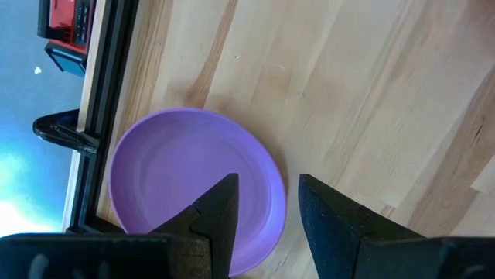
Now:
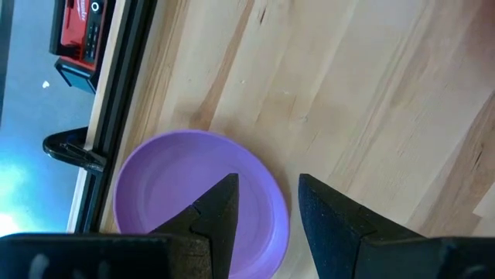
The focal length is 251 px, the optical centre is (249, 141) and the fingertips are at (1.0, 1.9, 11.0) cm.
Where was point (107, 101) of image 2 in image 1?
[96, 81]
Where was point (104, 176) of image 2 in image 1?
[98, 158]
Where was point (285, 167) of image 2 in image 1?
[282, 145]
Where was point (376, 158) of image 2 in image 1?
[374, 133]
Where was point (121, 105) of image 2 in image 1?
[111, 84]
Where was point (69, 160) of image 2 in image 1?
[62, 142]
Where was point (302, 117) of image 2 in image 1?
[299, 93]
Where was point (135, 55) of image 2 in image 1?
[124, 33]
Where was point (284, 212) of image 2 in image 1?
[281, 193]
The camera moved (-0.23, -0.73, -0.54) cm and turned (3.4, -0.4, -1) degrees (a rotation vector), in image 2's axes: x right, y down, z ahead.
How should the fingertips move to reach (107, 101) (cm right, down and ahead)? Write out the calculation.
In image 1: (96, 81)
Lens distortion: small
With the camera's turn undone = (96, 81) rotated by (-3.4, 0.4, 1) degrees = (101, 94)
Disparity in y = 94 - 101 = -7 px, too small to triangulate
Estimated depth: about 26.7 cm
Right of the camera = (x - centre x) * depth / focal length = (107 - 249) * 26.7 / 251 = -15.1 cm
Down from the camera = (y - centre y) * depth / focal length = (101 - 141) * 26.7 / 251 = -4.3 cm
From the fingertips = (right, down, depth) - fingertips = (-15.1, -4.3, 26.7) - (1.0, 1.9, 11.0) = (-16.1, -6.2, 15.7) cm
Is that point where the fingertips would close? no
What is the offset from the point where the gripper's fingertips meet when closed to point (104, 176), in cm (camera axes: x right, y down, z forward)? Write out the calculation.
In image 1: (98, 158)
Lens distortion: small
With the camera's turn undone = (98, 158) rotated by (-3.4, 0.4, 1) degrees = (99, 170)
Disparity in y = 170 - 176 = -6 px, too small to triangulate
Estimated depth: about 28.9 cm
Right of the camera: about -16.9 cm
Down from the camera: about 4.0 cm
From the fingertips = (right, down, depth) - fingertips = (-16.9, 4.0, 28.9) - (1.0, 1.9, 11.0) = (-17.9, 2.1, 17.9) cm
Is that point where the fingertips would close? no
